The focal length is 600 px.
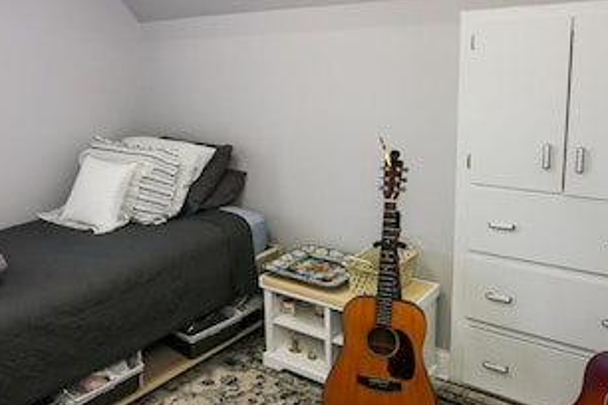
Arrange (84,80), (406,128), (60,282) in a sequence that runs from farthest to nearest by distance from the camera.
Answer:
1. (84,80)
2. (406,128)
3. (60,282)

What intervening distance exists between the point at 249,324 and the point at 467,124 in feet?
4.93

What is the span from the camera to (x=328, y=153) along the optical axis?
307cm

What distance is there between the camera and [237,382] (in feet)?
9.11

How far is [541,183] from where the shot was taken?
8.03 feet

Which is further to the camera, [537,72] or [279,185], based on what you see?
[279,185]

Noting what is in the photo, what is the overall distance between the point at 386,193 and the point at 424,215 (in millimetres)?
535

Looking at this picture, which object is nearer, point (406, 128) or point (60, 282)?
point (60, 282)

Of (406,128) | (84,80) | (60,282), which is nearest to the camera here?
(60,282)

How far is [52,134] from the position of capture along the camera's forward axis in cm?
319

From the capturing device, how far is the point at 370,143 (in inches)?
115

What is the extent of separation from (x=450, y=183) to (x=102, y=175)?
1.69 metres

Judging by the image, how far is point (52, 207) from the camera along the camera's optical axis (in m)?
3.25

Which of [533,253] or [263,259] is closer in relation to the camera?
[533,253]

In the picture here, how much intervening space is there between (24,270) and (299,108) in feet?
5.13

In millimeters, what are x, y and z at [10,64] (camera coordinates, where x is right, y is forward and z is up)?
(-1543, 2916, 728)

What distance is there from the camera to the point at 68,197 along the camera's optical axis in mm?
3249

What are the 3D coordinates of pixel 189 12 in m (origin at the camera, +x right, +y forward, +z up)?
(-0.67, 3.35, 1.10)

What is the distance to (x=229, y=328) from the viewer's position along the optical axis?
3019 millimetres

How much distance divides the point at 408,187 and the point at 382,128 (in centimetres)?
30

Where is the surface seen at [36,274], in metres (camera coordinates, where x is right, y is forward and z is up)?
(-1.09, 2.31, -0.30)

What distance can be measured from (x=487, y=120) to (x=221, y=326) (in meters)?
1.52

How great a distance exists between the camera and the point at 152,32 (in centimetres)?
361
